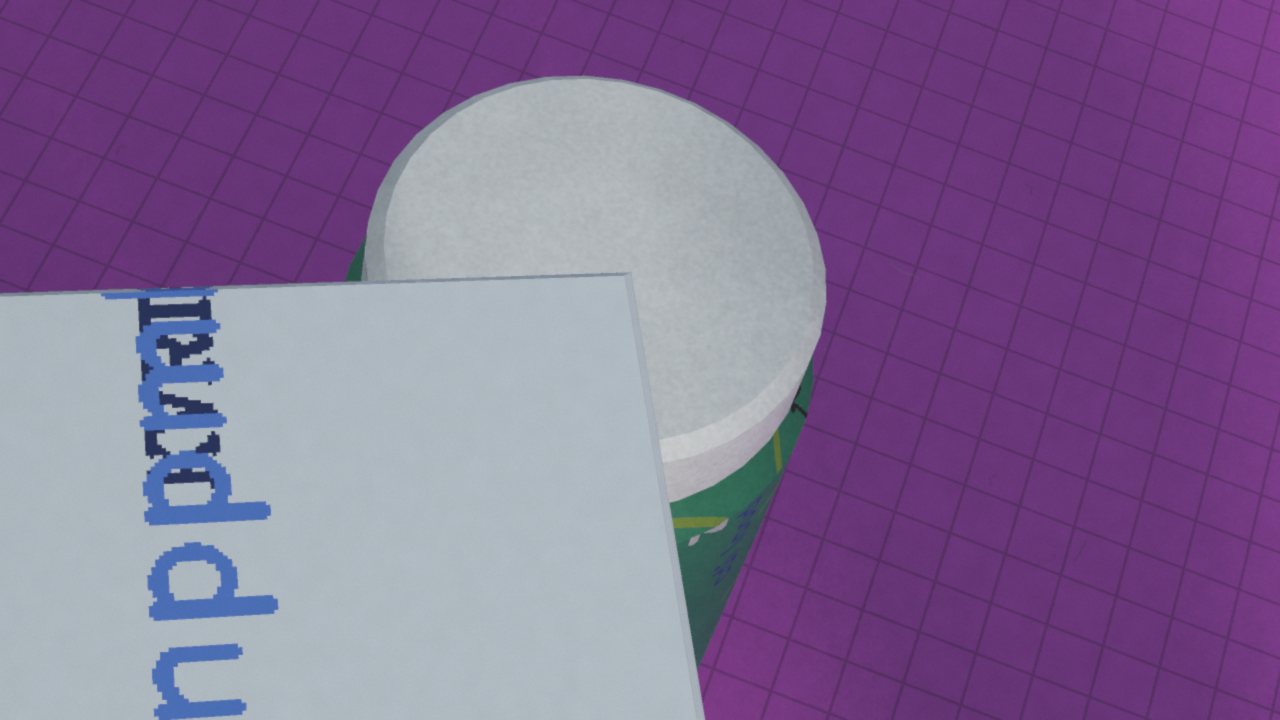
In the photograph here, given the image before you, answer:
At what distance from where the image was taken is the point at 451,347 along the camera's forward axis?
18.8cm

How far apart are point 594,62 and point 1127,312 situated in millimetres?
109

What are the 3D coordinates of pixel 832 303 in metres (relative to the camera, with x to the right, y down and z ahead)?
(0.035, -0.010, 0.458)

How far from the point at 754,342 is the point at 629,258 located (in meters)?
0.018

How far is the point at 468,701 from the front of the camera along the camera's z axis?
17.4 centimetres

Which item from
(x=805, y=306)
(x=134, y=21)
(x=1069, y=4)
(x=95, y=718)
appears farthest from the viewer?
(x=1069, y=4)

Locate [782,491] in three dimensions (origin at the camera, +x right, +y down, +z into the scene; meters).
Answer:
(0.024, 0.023, 0.436)

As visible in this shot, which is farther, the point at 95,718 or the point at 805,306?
the point at 805,306

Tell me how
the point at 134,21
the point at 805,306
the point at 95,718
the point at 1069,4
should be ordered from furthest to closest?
the point at 1069,4
the point at 134,21
the point at 805,306
the point at 95,718

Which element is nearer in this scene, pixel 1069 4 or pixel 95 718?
pixel 95 718

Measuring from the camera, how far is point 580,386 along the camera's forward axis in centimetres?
18.8

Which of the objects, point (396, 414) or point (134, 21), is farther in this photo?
point (134, 21)

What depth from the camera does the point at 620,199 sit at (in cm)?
30.5

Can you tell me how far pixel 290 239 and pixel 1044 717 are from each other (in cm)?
15.4

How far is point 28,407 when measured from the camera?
180mm

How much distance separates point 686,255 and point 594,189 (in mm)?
14

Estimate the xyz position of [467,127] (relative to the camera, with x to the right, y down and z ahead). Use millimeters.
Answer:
(-21, -28, 307)

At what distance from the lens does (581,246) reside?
0.986 ft

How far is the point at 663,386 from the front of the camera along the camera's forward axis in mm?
292

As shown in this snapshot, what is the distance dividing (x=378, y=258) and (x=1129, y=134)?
0.762ft

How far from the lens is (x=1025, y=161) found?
1.580 ft

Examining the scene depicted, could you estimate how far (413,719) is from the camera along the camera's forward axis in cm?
17.2

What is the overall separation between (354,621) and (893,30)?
335mm
